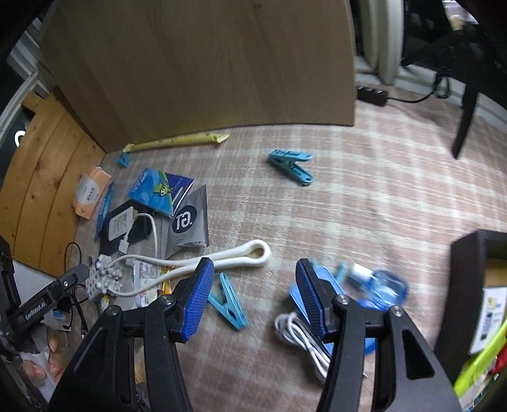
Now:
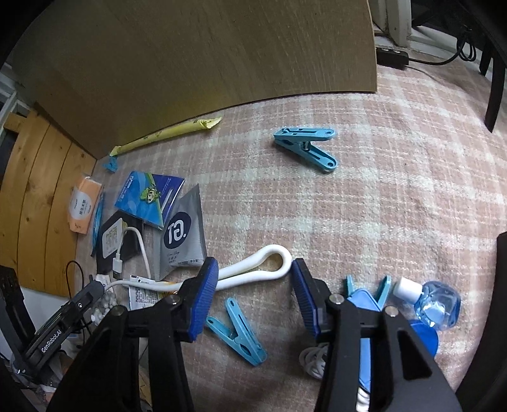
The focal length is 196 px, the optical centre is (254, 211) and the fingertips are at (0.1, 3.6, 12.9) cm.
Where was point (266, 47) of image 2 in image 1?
[272, 85]
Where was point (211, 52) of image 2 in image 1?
[228, 82]
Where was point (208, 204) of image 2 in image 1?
[213, 202]
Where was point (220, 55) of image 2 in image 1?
[235, 85]
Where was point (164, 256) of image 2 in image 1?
[171, 239]
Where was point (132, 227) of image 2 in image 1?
[145, 214]
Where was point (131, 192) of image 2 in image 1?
[145, 185]
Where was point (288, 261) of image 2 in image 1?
[267, 252]
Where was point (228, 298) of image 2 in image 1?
[222, 273]
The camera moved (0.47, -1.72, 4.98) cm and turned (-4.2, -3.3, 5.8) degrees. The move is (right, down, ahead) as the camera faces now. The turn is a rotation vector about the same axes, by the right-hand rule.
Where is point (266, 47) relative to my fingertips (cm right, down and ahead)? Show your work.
Same point in image 1: (272, 85)
Lens distortion: too large to triangulate
Estimated depth ≈ 12.1 cm
Right of the camera ≈ 1.1 cm
Down from the camera ≈ -13.8 cm
From the fingertips = (right, down, depth) - fingertips = (1.1, -13.8, 12.1) - (0.1, 3.6, 12.9) = (1.0, -17.4, -0.8) cm
Between the fingers? no
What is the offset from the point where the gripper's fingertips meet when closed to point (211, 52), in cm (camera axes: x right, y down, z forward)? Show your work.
Same point in image 1: (228, 82)
Lens distortion: too large to triangulate
Estimated depth ≈ 13.1 cm
Right of the camera ≈ -3.9 cm
Down from the camera ≈ -14.5 cm
From the fingertips = (right, down, depth) - fingertips = (-3.9, -14.5, 13.1) - (0.1, 3.6, 12.9) = (-4.0, -18.1, 0.2) cm
Between the fingers? no
